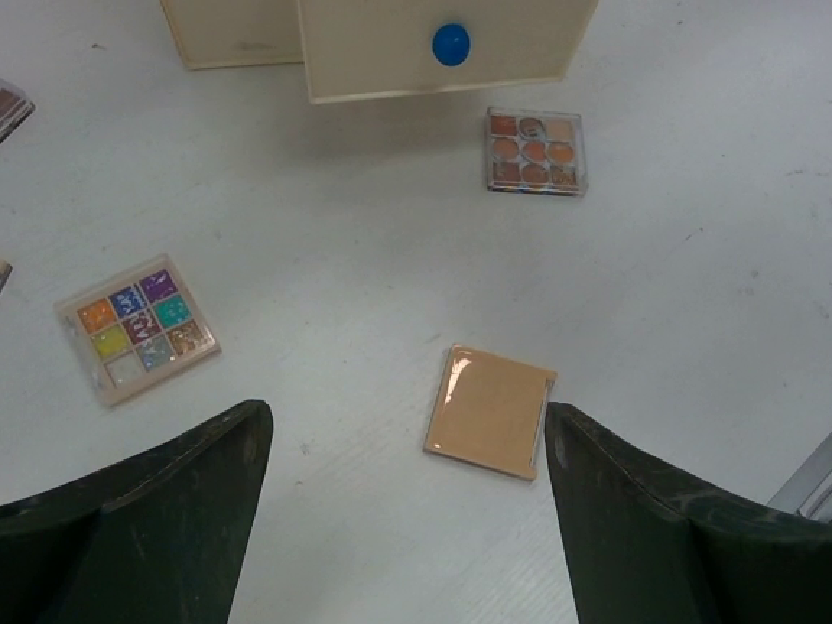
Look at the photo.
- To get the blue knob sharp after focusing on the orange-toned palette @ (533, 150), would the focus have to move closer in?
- Yes.
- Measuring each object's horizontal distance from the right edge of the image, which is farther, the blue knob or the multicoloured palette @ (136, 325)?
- The multicoloured palette.
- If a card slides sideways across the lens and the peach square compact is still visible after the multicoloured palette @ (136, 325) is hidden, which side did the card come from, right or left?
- Left.
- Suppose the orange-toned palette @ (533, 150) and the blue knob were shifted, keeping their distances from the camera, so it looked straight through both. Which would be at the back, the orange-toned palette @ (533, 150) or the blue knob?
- The orange-toned palette.
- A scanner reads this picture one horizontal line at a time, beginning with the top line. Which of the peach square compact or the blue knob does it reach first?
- The blue knob.
